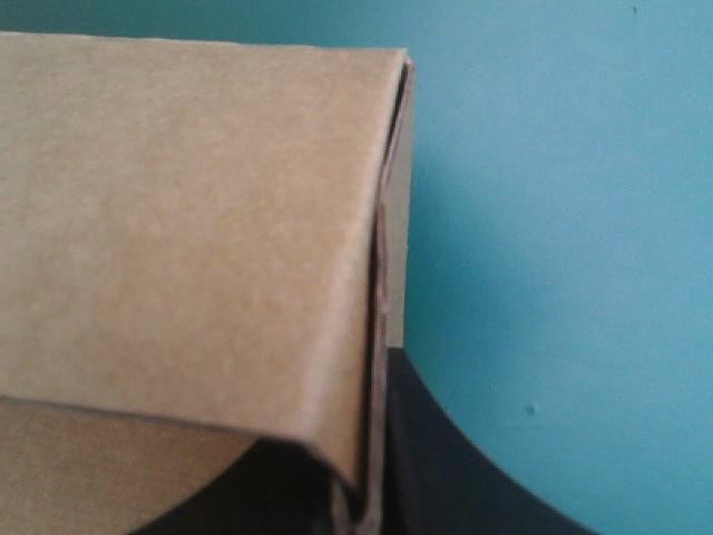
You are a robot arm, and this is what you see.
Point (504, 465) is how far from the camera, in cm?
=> around 24.1 cm
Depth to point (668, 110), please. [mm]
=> around 223 mm
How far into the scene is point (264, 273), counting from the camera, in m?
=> around 0.076 m
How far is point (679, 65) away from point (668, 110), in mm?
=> around 18 mm
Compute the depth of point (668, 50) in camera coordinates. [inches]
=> around 8.7 in
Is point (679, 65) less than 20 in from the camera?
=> yes
